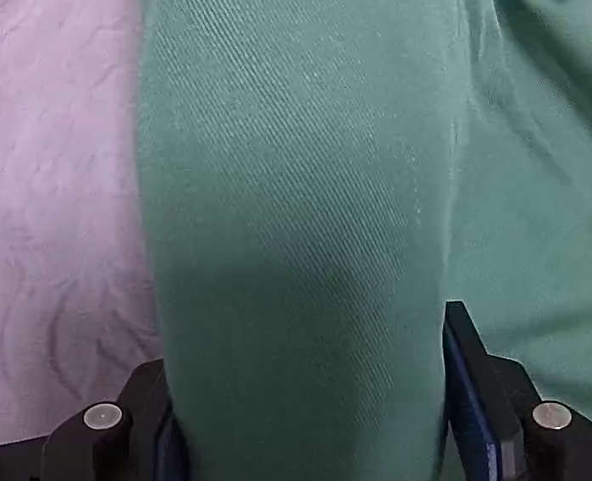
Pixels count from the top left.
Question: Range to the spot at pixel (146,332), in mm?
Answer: 161 mm

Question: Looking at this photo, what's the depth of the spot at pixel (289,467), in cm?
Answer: 8.4 cm

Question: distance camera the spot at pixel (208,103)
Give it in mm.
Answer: 80 mm

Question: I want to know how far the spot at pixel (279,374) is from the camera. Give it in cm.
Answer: 8.2 cm

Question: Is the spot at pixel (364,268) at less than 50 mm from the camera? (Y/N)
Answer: N

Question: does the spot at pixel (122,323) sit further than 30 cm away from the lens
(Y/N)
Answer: N

